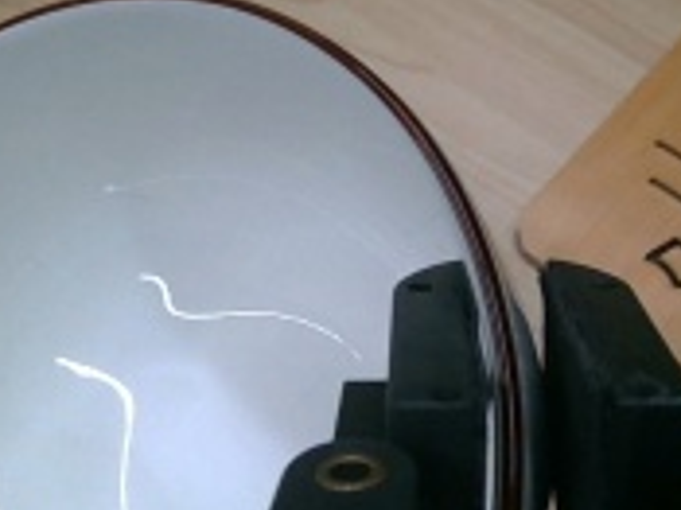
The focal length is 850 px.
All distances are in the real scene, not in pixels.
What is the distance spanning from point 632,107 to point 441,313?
10.55 inches

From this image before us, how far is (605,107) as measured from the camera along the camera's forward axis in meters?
0.334

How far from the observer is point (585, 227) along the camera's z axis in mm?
308

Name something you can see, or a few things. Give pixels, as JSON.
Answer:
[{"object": "white bowl", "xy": [64, 371]}]

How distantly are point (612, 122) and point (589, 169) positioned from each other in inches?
0.93

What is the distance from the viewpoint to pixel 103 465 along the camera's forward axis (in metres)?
0.176

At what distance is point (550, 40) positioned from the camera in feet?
1.155

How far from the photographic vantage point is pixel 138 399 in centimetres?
17.6

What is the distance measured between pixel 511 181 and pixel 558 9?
8.7 cm

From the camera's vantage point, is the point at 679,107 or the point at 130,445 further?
the point at 679,107

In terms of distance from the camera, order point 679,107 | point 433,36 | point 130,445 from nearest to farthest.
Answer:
point 130,445 → point 679,107 → point 433,36

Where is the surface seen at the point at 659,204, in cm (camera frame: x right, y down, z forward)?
(12.0, -1.9, 30.6)

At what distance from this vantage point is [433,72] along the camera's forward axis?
357 millimetres

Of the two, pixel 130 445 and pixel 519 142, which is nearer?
pixel 130 445

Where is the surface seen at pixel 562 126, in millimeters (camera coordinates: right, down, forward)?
(89, -52, 333)

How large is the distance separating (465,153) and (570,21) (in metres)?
0.078

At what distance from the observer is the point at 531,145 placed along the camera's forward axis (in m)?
0.333

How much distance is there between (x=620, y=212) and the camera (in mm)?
308
